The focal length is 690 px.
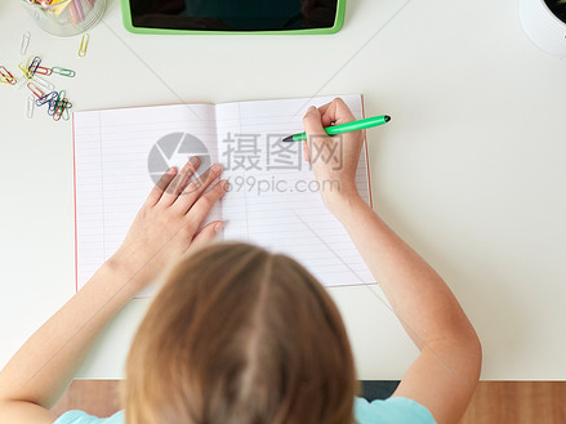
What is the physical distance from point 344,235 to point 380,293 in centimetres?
8

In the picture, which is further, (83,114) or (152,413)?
(83,114)

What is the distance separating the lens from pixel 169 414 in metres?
0.48

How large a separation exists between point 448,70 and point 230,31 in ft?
0.91

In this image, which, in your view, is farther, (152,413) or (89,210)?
(89,210)

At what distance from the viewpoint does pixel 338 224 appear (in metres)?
0.83

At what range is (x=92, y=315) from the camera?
0.80 m

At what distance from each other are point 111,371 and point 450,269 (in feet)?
1.38

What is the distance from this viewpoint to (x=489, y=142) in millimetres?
850

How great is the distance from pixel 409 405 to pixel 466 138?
0.33 metres

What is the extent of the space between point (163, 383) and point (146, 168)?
396 mm

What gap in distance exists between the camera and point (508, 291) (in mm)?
838

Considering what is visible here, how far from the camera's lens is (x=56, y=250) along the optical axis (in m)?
0.83

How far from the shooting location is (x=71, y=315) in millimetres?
794

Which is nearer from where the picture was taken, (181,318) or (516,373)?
(181,318)

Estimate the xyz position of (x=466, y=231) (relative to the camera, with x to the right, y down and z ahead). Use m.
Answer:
(0.22, 0.02, 0.84)

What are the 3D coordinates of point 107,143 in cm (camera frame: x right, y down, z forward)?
(-22, -8, 83)

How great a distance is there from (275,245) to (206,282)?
313mm

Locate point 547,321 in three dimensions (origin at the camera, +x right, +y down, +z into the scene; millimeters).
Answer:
(310, 128, 838)

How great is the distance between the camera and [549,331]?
33.0 inches

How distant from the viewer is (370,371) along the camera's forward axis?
0.83 meters
